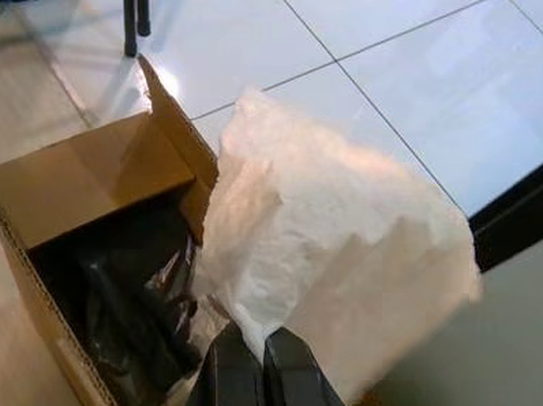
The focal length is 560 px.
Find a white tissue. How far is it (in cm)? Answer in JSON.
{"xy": [336, 247], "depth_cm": 10.8}
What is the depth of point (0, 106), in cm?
87.0
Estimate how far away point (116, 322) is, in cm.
53.0
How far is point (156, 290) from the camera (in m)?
0.565
